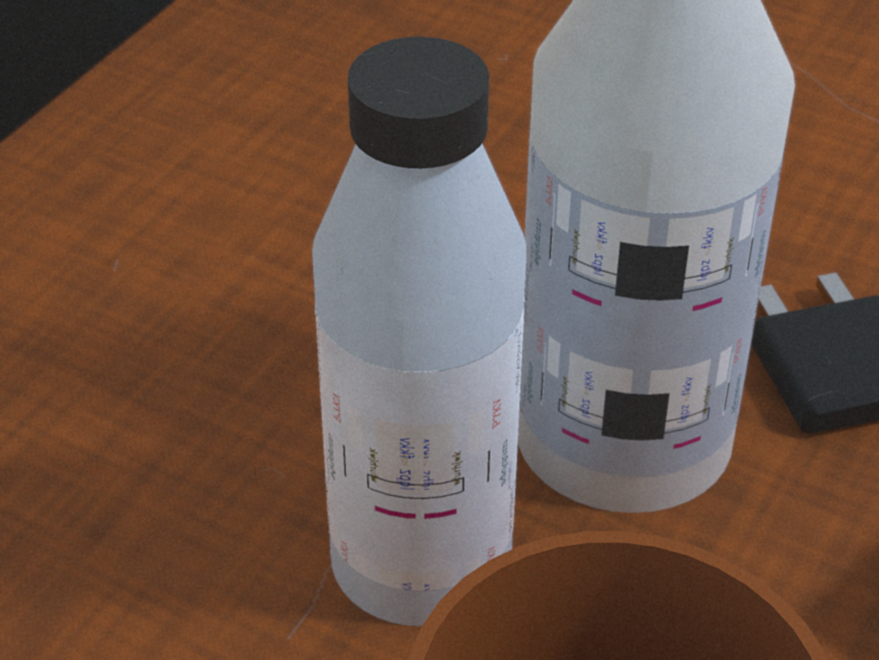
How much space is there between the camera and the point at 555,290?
0.446 meters

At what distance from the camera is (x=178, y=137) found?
2.013 ft

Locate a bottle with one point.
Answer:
[418,333]

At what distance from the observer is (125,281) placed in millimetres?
558

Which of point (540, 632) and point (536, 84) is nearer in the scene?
point (540, 632)

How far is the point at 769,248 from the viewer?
1.873 feet

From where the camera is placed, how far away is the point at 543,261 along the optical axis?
1.462 ft

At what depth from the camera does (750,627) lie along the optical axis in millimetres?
346

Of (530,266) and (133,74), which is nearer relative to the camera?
(530,266)

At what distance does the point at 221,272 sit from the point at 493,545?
0.158 m

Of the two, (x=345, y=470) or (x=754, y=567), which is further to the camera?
(x=754, y=567)

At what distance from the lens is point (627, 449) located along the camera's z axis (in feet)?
1.543

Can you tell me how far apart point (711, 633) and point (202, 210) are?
284mm

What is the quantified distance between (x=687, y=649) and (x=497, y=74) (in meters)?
0.325

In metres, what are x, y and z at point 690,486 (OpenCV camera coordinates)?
(0.070, 0.044, 0.487)

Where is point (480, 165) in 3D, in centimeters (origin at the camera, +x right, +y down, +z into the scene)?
(0.9, -3.6, 38.0)

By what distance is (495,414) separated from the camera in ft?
1.364

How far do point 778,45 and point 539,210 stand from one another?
0.071m
